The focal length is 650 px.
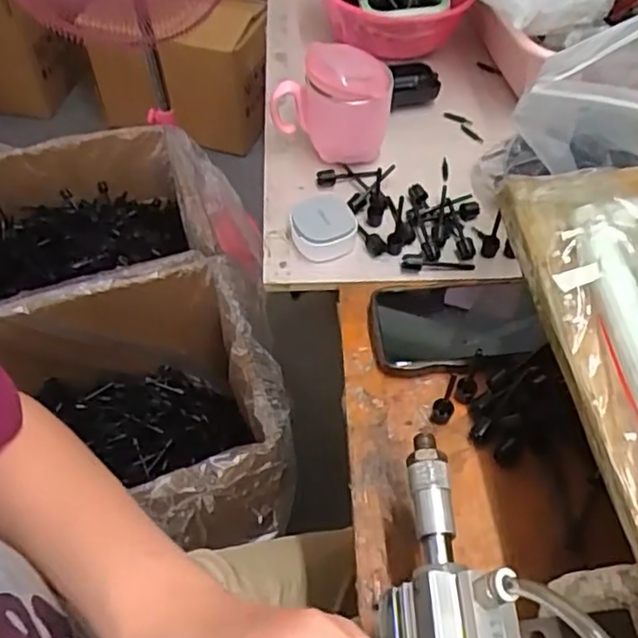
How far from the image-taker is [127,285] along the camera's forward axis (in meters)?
0.888

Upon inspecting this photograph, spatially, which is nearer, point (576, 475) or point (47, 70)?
point (576, 475)

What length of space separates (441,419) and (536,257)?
0.142m

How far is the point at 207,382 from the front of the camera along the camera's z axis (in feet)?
3.500

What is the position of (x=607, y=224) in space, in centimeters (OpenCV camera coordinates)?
(16.8, -5.5, 36.9)

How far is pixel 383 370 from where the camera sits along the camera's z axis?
0.492 metres

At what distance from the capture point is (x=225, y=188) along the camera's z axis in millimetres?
1170

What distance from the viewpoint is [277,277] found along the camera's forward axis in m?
0.565

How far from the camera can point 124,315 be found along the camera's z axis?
0.927 m

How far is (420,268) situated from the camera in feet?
1.812

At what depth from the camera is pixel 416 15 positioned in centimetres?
67.8

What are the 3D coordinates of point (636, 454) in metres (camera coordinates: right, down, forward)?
(0.149, 0.064, 0.298)

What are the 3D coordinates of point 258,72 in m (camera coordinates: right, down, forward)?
(-0.140, -0.568, 1.482)

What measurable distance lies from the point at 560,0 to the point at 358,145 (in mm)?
224

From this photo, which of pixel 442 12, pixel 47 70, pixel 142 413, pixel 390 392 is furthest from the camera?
pixel 47 70

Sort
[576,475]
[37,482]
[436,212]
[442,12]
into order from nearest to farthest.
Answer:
[37,482] < [576,475] < [436,212] < [442,12]

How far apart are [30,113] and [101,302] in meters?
1.237

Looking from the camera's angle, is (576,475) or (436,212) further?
(436,212)

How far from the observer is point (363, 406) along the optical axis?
477 mm

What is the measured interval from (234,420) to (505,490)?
26.88 inches

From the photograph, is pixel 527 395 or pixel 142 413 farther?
pixel 142 413

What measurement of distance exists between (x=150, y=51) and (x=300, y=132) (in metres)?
0.584

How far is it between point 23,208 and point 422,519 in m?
1.006
